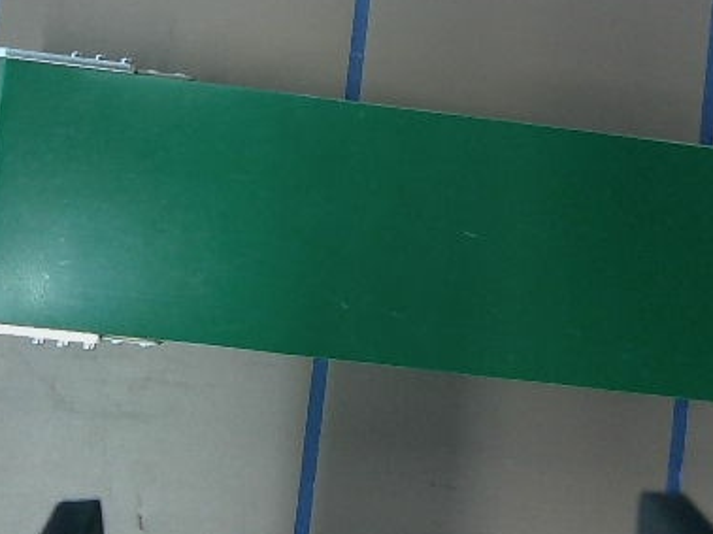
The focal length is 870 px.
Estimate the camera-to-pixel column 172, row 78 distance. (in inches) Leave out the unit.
19.3
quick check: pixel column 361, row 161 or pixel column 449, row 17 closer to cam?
pixel column 361, row 161
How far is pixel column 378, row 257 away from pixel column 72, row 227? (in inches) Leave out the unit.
6.9
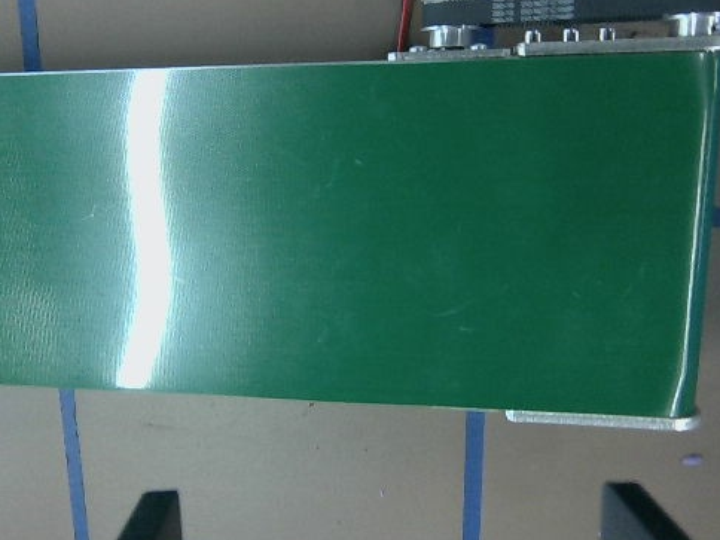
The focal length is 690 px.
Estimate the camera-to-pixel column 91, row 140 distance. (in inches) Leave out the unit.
11.8
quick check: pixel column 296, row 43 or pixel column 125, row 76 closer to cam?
pixel column 125, row 76
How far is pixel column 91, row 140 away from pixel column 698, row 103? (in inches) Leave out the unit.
9.9
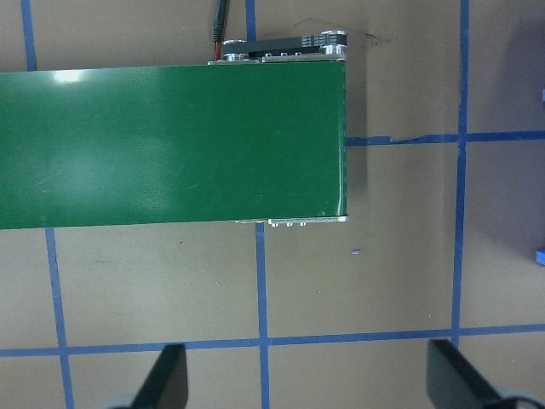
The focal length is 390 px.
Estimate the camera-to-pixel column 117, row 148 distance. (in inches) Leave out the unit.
14.7
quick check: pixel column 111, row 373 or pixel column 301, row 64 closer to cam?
pixel column 301, row 64
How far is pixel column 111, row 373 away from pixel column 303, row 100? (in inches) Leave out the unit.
15.7
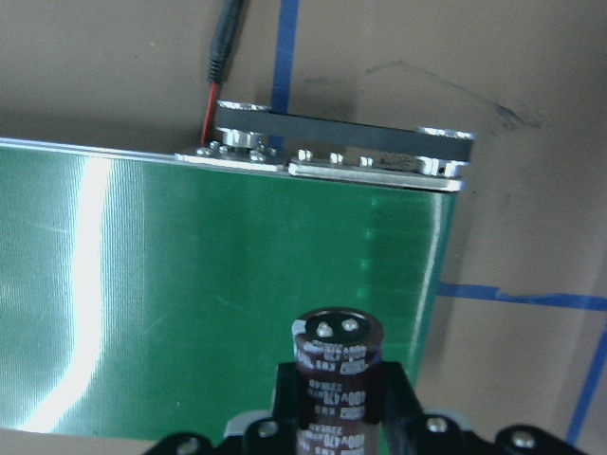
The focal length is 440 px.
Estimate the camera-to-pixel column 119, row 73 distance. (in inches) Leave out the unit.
9.7
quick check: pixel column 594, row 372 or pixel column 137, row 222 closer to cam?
pixel column 137, row 222
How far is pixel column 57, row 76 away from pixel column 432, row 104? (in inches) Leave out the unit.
8.4
